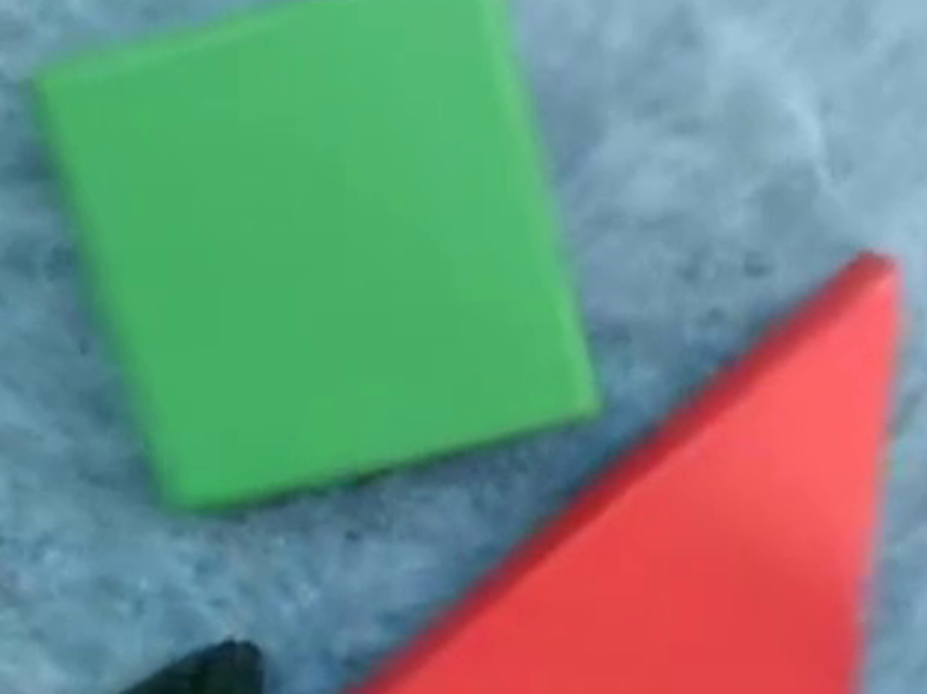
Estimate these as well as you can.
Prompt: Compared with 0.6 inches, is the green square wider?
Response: yes

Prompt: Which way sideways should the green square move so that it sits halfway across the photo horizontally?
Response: right

